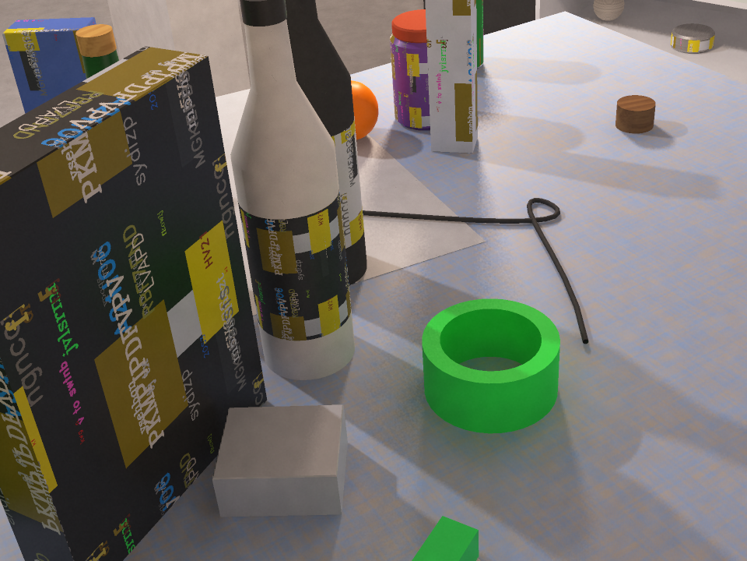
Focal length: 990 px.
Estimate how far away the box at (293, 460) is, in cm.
67.5
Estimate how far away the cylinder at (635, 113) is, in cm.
106.8
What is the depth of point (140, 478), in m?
0.651
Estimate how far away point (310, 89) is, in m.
0.788
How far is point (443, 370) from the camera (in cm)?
71.8
